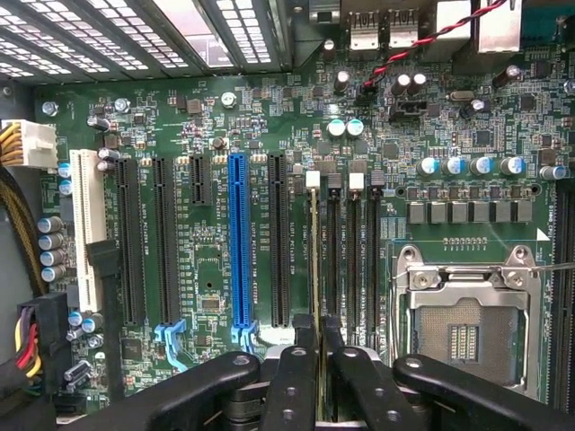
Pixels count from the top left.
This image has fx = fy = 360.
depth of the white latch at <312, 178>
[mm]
168 millimetres
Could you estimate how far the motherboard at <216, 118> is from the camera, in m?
0.189 metres
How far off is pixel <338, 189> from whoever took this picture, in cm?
17.0 centimetres
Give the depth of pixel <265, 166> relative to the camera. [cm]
18.8 centimetres
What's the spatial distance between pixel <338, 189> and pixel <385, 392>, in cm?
10.2 centimetres
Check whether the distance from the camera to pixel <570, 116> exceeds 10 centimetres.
Yes
